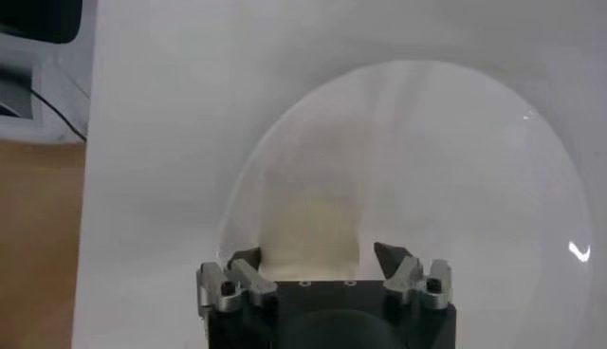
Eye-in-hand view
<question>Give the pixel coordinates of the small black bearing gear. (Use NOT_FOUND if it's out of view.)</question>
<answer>NOT_FOUND</answer>
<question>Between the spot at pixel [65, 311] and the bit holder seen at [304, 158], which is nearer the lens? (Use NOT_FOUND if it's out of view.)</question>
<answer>NOT_FOUND</answer>
<question>How far away from the viewer does the spot at pixel [305, 85] sit?</question>
<answer>24.5 centimetres</answer>
<question>What's the camera's distance to the spot at pixel [334, 99]?</question>
<answer>22.5 centimetres</answer>
<question>what is distance of the baozi seen at [310, 230] to the camera
(Use NOT_FOUND if it's out of view.)</question>
<answer>24.5 centimetres</answer>
